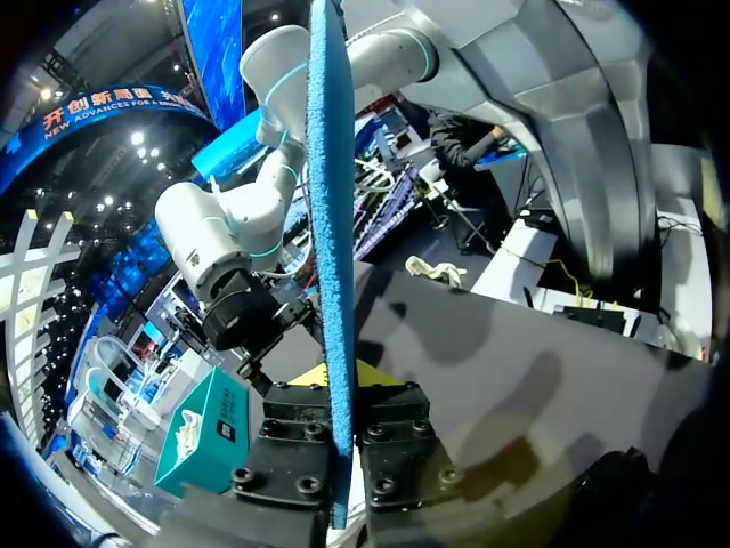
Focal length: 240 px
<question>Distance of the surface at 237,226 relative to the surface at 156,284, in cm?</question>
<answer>690.3 centimetres</answer>
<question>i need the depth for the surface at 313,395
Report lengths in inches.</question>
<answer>3.1 inches</answer>
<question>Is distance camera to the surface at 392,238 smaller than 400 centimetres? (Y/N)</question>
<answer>Y</answer>
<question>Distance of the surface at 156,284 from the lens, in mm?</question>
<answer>4853 millimetres</answer>
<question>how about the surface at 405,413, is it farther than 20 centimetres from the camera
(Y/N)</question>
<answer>N</answer>
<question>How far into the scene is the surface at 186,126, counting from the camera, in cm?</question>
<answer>366.1 centimetres</answer>
